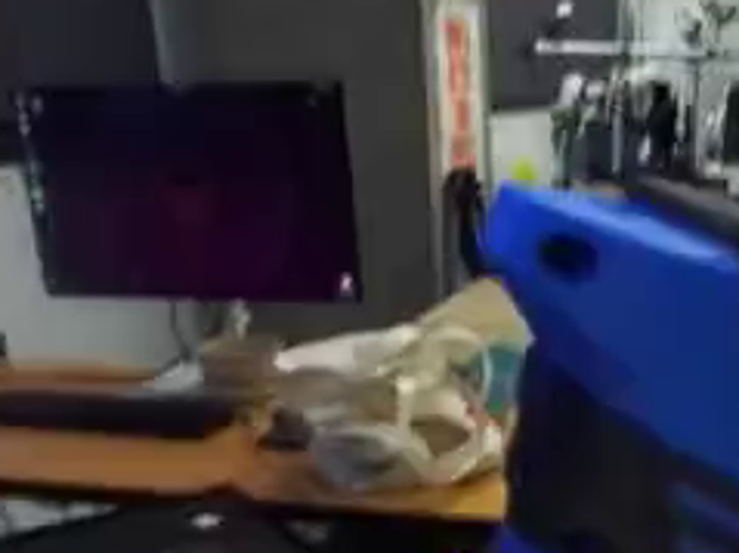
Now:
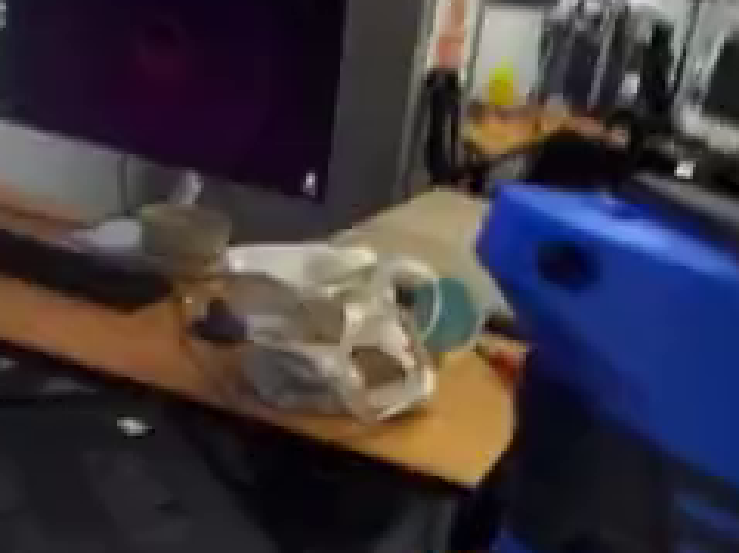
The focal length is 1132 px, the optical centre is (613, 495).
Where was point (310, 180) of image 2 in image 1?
[345, 282]
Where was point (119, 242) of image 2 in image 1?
[182, 384]
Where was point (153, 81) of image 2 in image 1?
[184, 225]
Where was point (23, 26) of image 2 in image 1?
[59, 205]
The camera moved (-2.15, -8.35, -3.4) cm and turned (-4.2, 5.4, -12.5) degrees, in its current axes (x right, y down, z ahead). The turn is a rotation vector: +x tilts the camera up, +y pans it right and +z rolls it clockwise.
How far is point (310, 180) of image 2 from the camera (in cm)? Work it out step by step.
Match in image 1: (345, 282)
Lens distortion: small
Corrected for the turn = (345, 282) rotated by (4.2, -5.4, 12.5) degrees = (289, 121)
Parallax in y = 121 - 180 = -59 px
Pixels from centre = 121 - 495 = -374 px
Depth = (focal length × move down - pixels from centre × move ahead) / parallax = (1132 × (-8.35) - (-374) × (-3.4)) / (-59) = (-9452.2 - 1271.6) / (-59) = -10723.8 / (-59) = 181.8 cm
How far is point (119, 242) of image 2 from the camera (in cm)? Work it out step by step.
Match in image 1: (182, 384)
Lens distortion: small
Corrected for the turn = (182, 384) rotated by (4.2, -5.4, 12.5) degrees = (95, 186)
Parallax in y = 186 - 242 = -56 px
Pixels from centre = 186 - 495 = -309 px
Depth = (focal length × move down - pixels from centre × move ahead) / parallax = (1132 × (-8.35) - (-309) × (-3.4)) / (-56) = (-9452.2 - 1050.6) / (-56) = -10502.8 / (-56) = 187.5 cm
